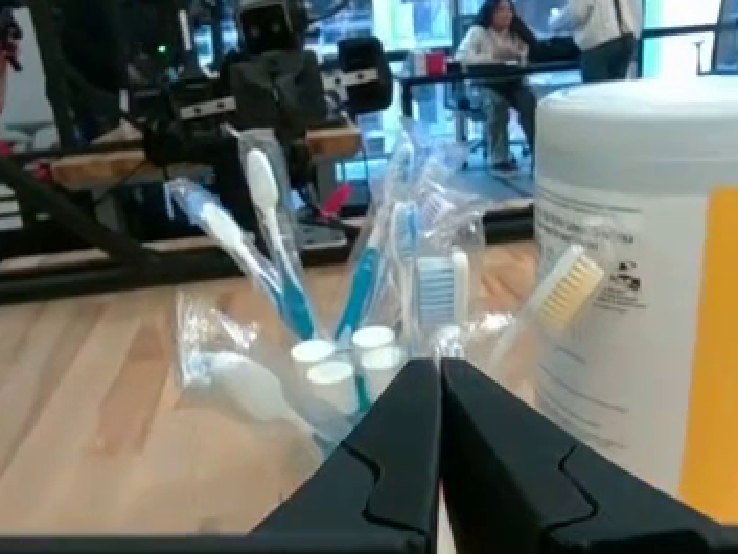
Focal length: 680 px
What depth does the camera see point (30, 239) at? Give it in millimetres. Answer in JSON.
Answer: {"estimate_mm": 1782}
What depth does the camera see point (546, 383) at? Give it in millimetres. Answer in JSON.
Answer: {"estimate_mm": 290}
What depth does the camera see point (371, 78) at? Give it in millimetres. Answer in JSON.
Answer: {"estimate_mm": 583}
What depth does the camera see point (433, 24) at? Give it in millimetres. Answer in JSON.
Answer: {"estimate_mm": 4685}
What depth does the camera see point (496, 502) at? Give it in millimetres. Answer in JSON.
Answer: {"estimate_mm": 73}
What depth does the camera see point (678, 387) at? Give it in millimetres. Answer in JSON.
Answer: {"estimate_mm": 245}
